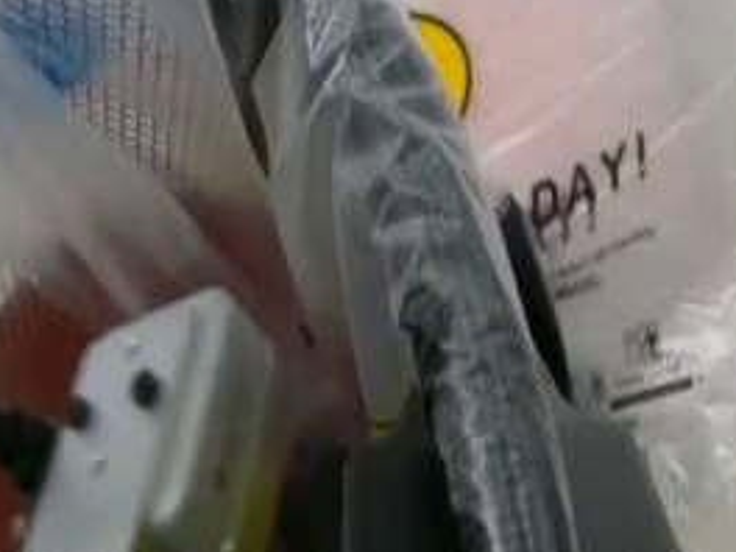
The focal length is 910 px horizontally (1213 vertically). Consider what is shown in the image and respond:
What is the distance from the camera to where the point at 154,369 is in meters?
0.170

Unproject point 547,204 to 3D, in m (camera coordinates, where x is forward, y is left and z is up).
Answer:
(0.380, -0.075, 0.021)

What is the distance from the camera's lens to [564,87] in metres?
0.366

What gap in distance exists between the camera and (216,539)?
0.166m

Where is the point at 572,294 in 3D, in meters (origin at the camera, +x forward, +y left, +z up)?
(0.388, -0.088, -0.006)

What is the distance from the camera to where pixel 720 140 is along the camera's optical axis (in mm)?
357

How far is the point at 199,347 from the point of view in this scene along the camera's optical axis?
0.560ft

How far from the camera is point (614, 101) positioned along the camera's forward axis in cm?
36.4

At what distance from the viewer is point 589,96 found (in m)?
0.365

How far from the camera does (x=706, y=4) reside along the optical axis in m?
0.346

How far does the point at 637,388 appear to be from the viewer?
389 millimetres

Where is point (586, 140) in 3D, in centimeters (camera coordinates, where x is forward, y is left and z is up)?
(37.0, -8.8, 4.0)
